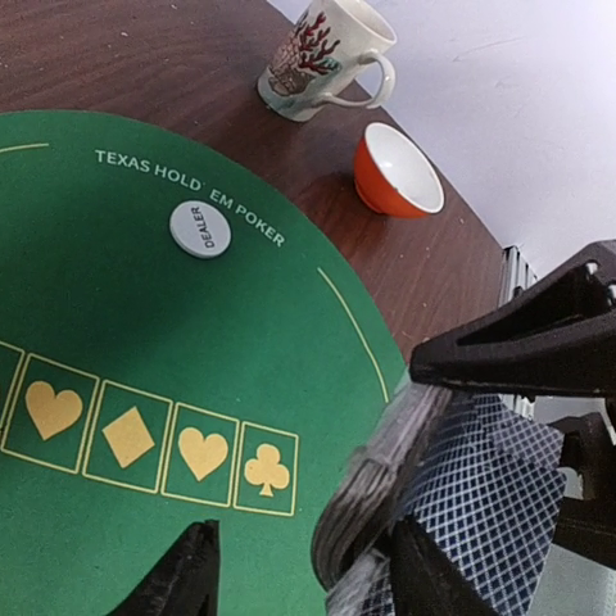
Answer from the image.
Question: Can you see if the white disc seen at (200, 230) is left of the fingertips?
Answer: Yep.

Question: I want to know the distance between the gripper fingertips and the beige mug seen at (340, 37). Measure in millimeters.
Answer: 399 millimeters.

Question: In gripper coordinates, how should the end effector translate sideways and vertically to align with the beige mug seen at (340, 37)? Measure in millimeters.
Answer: 31 millimeters to the right / 180 millimeters up.

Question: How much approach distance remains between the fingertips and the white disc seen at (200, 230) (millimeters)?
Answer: 236 millimeters.

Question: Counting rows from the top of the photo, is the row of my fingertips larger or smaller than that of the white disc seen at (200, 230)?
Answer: Larger.

